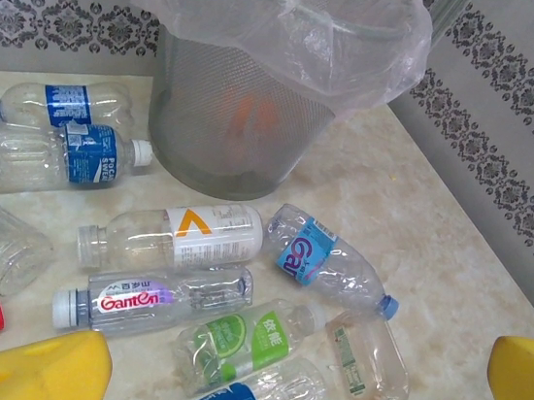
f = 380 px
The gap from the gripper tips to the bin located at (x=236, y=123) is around 33.8 cm.
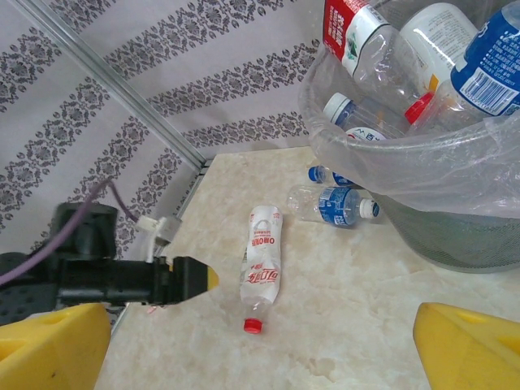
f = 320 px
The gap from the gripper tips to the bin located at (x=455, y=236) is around 32.8 cm.
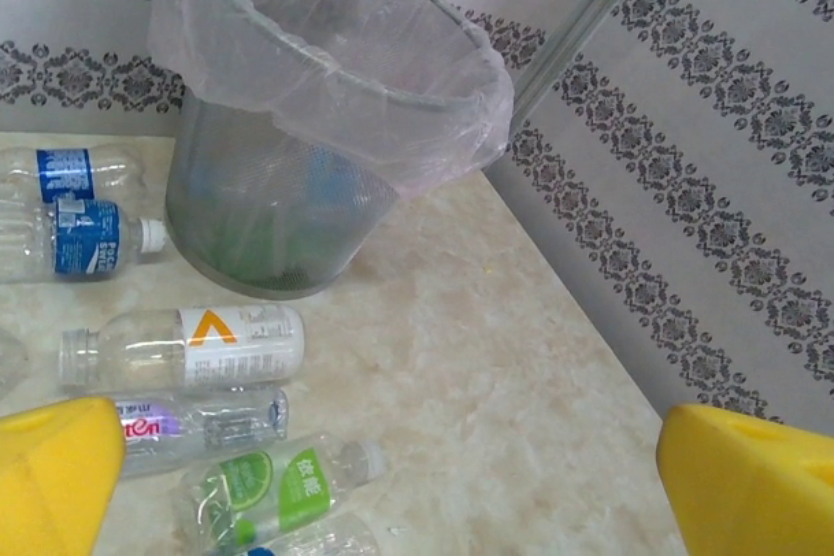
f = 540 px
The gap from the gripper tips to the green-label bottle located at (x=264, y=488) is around 32.9 cm.
